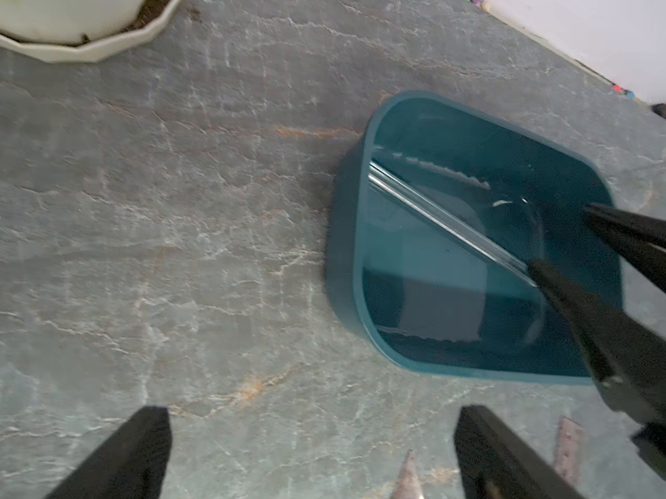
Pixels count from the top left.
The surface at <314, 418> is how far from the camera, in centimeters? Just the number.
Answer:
24.8
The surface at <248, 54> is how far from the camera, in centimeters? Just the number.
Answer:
24.6
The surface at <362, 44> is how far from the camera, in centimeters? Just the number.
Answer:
29.3
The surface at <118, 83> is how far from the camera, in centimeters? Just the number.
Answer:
20.6
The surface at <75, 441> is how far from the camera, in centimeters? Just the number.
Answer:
18.7
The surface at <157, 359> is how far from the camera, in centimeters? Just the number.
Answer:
20.7
